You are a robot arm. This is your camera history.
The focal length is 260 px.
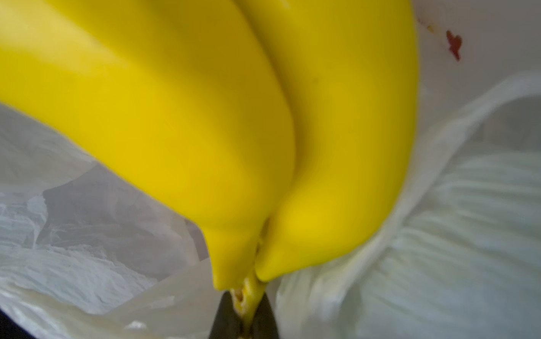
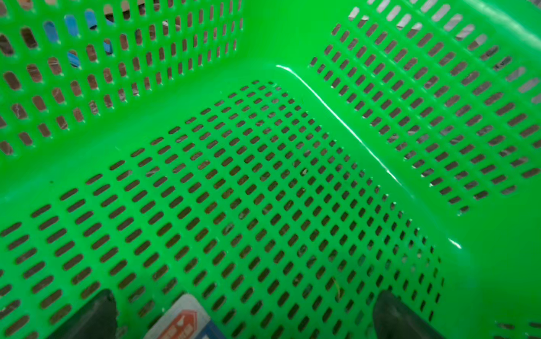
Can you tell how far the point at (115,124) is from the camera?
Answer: 15.9cm.
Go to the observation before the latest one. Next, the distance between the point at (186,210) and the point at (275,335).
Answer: 4.0cm.
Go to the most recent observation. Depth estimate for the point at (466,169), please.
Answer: 18.6cm.
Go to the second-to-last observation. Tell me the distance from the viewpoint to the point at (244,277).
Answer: 8.4cm.
